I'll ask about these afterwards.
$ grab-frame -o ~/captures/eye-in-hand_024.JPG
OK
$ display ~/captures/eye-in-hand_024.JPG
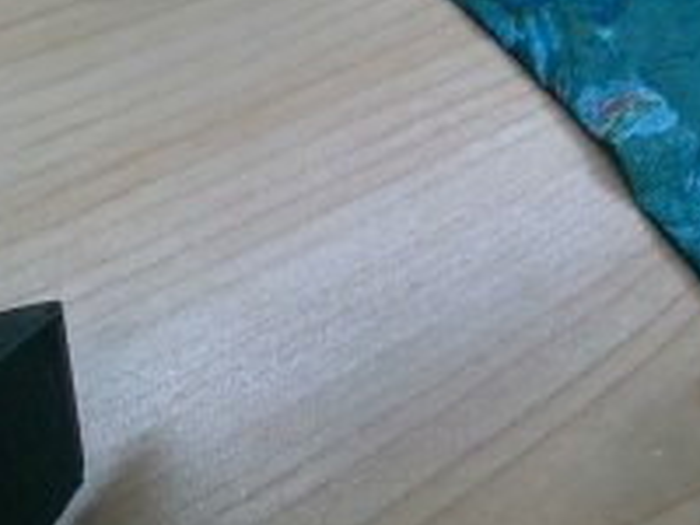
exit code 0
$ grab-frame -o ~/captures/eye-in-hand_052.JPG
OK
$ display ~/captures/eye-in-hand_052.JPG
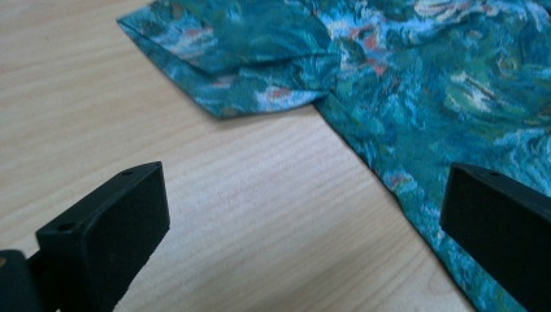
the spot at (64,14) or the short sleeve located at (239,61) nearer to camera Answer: The short sleeve located at (239,61) is the nearer one.
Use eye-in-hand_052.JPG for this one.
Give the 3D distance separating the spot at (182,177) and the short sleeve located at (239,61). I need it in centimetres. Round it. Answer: Close to 8 cm.
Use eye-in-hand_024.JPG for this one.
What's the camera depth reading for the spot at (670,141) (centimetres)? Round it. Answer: Looks like 12 cm.
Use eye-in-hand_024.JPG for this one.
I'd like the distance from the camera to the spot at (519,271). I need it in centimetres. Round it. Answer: It's roughly 12 cm from the lens.
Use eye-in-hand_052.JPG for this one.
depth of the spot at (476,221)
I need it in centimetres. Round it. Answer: The camera is 7 cm from the spot at (476,221).
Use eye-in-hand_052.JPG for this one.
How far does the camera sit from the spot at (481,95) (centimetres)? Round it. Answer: I'd say 17 cm.
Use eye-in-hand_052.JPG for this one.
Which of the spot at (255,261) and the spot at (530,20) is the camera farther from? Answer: The farther one is the spot at (530,20).
